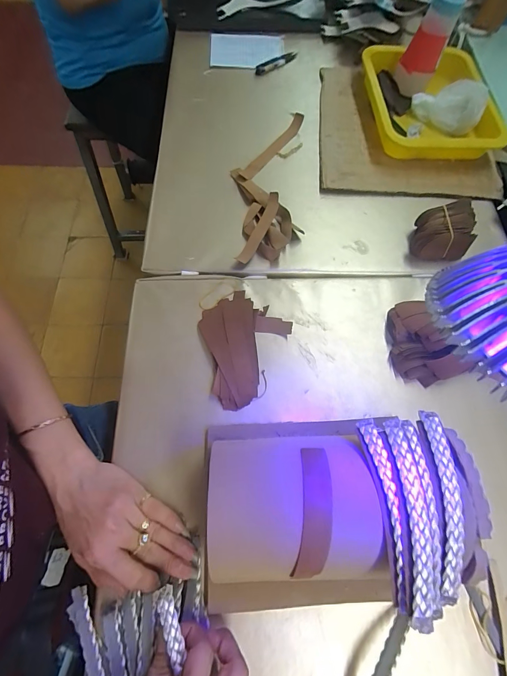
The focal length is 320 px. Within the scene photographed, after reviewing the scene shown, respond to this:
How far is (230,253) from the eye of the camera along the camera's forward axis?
0.435 meters

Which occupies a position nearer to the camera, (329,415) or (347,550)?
(347,550)

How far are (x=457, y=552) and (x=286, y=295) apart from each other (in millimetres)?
294

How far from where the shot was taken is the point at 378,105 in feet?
1.714

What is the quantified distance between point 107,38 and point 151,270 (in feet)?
1.524

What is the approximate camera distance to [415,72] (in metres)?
0.500

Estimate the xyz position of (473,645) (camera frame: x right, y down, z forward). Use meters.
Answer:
(0.194, 0.270, 0.281)

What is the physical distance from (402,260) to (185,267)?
11.85 inches

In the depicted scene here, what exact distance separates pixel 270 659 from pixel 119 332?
3.297 ft

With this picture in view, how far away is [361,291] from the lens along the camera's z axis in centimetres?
41.4

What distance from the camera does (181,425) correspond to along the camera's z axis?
1.133ft

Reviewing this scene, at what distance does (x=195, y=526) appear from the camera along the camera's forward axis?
12.16 inches

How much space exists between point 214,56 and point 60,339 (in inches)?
37.08

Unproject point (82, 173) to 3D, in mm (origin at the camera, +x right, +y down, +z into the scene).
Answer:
(-684, -656, 1274)

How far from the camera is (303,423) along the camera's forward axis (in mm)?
344

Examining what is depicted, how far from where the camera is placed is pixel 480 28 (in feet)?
1.814

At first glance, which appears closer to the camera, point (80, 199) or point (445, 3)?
point (445, 3)

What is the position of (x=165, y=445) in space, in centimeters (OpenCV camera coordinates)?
(-9.3, 11.3, 33.4)

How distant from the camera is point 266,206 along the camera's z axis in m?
0.444

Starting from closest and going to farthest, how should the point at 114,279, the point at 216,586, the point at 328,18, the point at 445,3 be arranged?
1. the point at 216,586
2. the point at 445,3
3. the point at 328,18
4. the point at 114,279

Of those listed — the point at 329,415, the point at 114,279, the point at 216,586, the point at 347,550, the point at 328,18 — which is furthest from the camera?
the point at 114,279

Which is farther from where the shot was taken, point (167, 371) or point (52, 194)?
point (52, 194)

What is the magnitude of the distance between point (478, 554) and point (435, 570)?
43 millimetres
